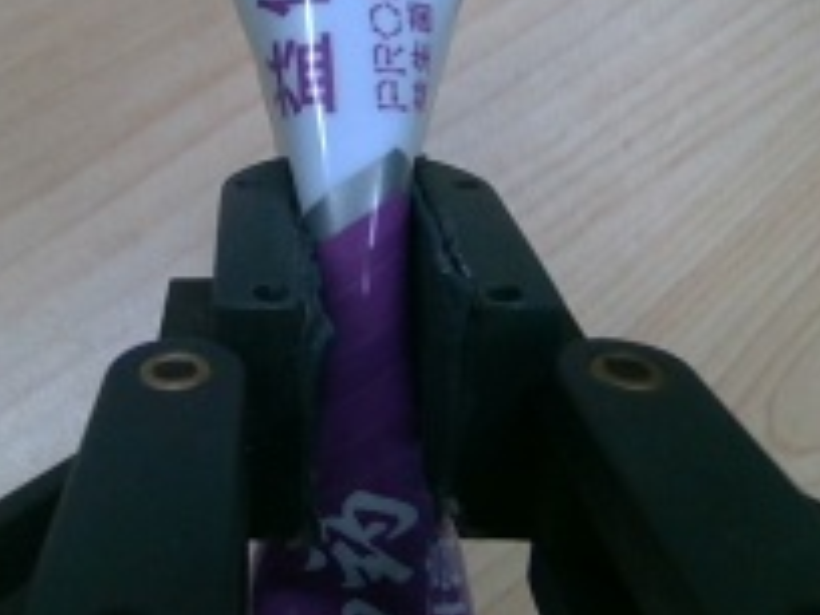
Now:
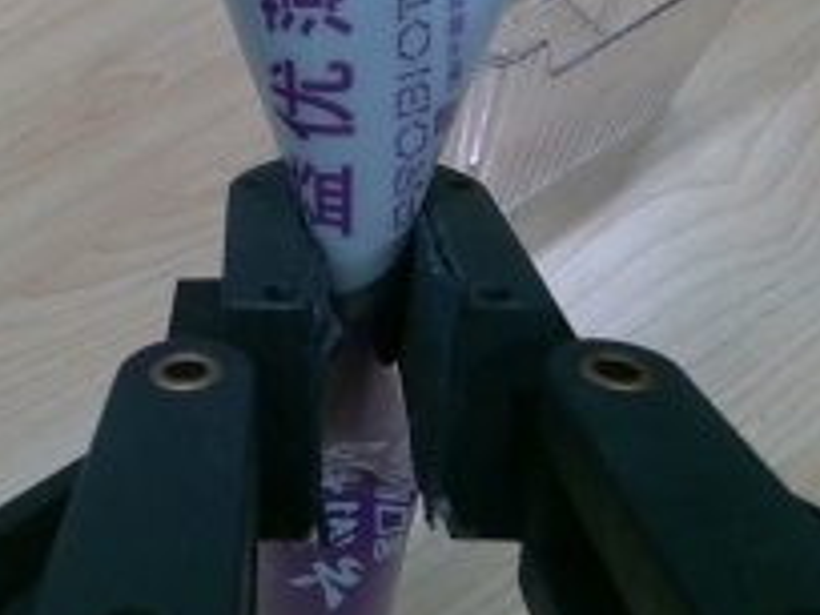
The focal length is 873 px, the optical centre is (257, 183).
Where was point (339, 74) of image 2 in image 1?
moved
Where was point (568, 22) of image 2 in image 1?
out of view
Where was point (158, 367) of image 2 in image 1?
on the gripper
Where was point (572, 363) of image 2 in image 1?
on the gripper
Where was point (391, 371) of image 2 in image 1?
moved
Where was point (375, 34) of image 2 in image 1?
moved
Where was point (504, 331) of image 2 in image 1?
on the gripper
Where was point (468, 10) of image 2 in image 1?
moved
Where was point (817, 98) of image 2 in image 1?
out of view
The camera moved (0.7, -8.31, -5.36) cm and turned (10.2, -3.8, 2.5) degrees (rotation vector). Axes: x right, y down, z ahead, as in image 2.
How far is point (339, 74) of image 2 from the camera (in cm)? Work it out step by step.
Match in image 1: it moved, so can't triangulate
Depth ≈ 7.1 cm
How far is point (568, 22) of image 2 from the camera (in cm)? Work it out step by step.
Match in image 1: out of view, so can't triangulate
Depth ≈ 33.2 cm
